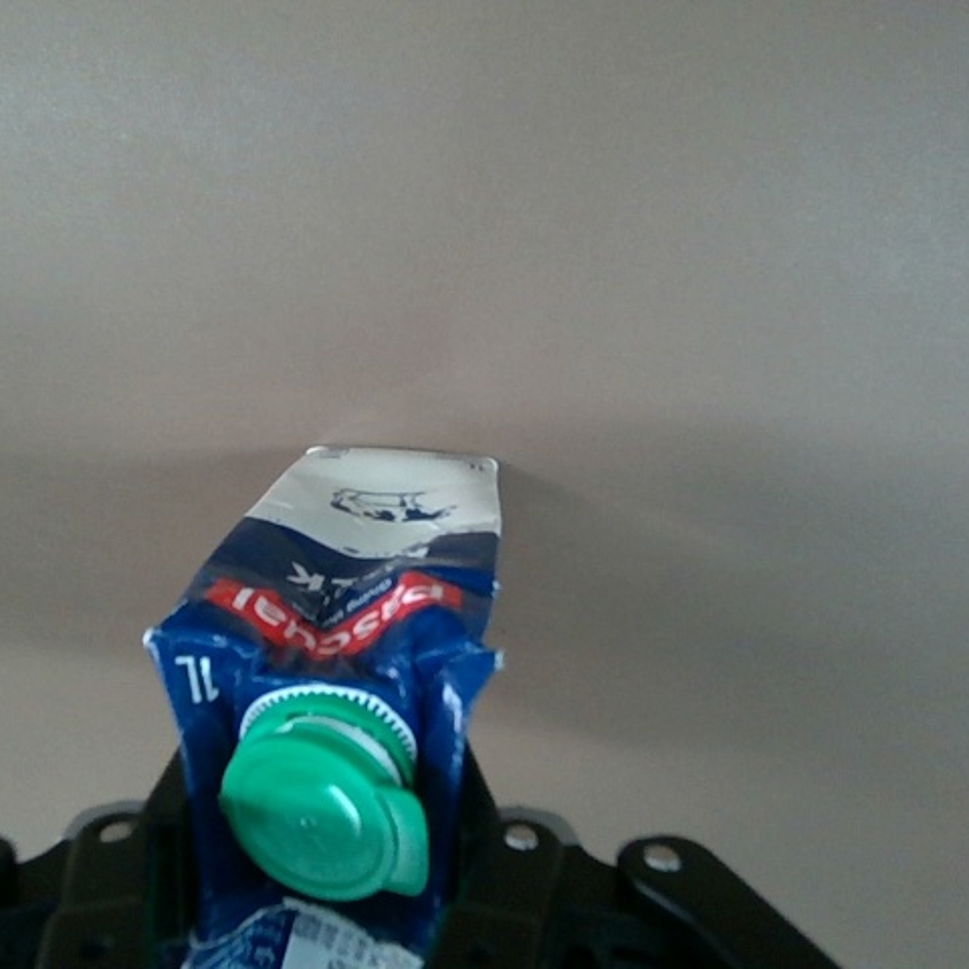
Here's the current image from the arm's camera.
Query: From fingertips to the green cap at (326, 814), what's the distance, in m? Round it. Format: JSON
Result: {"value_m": 0.04}
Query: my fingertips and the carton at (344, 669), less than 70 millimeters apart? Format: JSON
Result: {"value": true}
